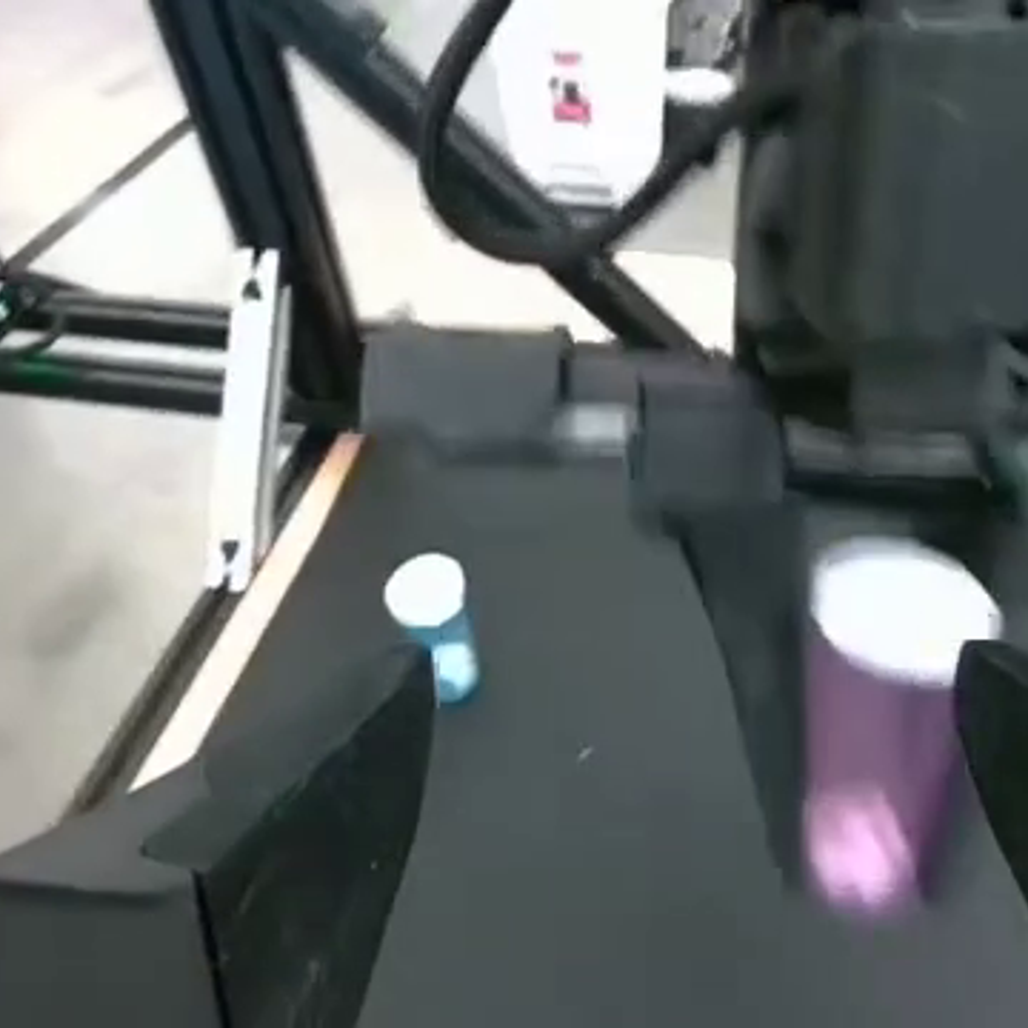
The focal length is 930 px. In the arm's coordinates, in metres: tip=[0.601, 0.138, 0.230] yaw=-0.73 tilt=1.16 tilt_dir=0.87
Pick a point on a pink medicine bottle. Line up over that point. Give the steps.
Pink medicine bottle: at (878, 732)
Going straight down, the gripper lands: below the picture
Offset right in the picture ≈ 0.031 m
Offset up in the picture ≈ 0.018 m
Picture right, in the arm's axes = (cos(yaw), sin(yaw)) = (cos(-0.73), sin(-0.73)) = (0.745, -0.667)
Picture up, in the arm's axes = (-sin(yaw), cos(yaw)) = (0.667, 0.745)
Move = offset right × picture right + offset up × picture up = 0.031 × (0.745, -0.667) + 0.018 × (0.667, 0.745) = (0.035, -0.007) m
Goal = tip + move = (0.601, 0.138) + (0.035, -0.007) = (0.636, 0.131) m
Distance to move = √(0.035² + (-0.007)²) = 0.036 m
Lined up to begin with (within 0.02 m)? 0.036 ≥ 0.02, so no
